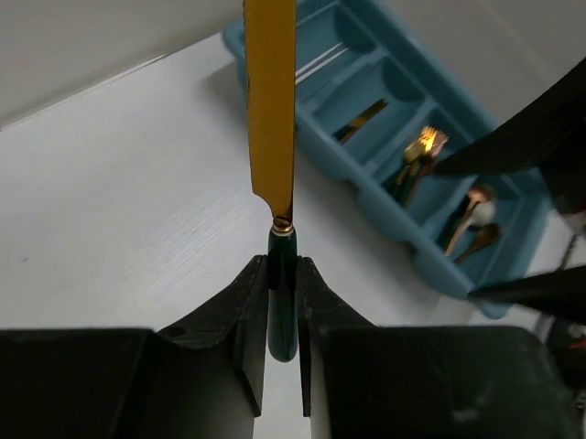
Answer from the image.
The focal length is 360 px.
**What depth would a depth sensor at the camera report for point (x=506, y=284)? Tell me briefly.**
It's 194 mm away.

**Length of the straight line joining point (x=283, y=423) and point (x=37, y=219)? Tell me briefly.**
It comes to 347 mm.

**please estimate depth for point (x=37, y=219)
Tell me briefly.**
373 mm or so.

